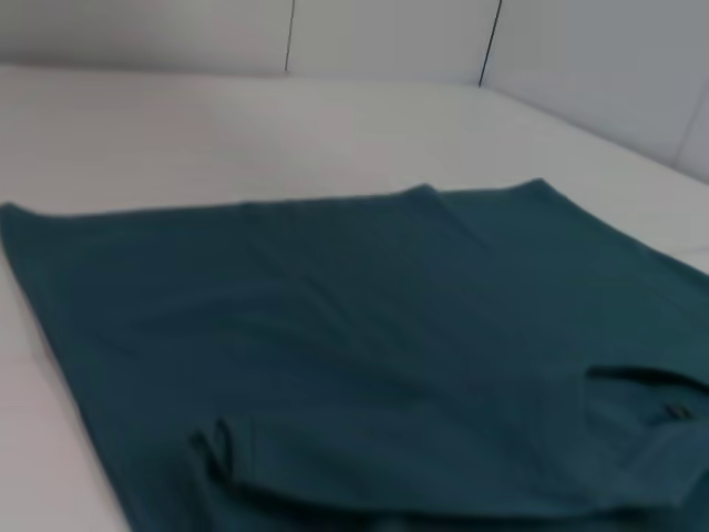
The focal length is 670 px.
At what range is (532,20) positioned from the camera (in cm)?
111.1

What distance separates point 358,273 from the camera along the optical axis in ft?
1.60

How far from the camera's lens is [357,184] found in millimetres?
655

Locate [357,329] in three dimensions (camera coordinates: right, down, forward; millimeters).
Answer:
(6, 37, 422)

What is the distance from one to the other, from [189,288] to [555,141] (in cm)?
68.2

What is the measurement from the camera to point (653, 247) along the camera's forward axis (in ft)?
2.12

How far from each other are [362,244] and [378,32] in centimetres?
63.0

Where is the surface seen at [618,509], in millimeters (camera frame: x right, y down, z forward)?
(128, 113, 322)

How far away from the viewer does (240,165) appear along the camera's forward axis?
0.64 metres

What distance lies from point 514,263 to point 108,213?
320 millimetres

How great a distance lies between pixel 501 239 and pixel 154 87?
0.47 meters

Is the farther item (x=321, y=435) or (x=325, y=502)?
(x=321, y=435)

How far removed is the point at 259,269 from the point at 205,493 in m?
0.20

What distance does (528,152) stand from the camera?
879 mm

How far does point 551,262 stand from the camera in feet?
1.87

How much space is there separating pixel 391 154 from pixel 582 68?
46.2 cm

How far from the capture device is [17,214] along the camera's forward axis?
1.545ft

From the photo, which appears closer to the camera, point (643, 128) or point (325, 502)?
point (325, 502)

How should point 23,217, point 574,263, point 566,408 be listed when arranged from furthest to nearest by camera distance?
point 574,263 → point 23,217 → point 566,408

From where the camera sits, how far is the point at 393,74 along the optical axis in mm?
1106

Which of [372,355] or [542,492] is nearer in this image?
[542,492]

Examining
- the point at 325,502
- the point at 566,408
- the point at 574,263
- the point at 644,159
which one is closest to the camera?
the point at 325,502

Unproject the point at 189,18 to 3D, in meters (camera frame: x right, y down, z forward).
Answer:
(-0.207, -0.332, 0.894)
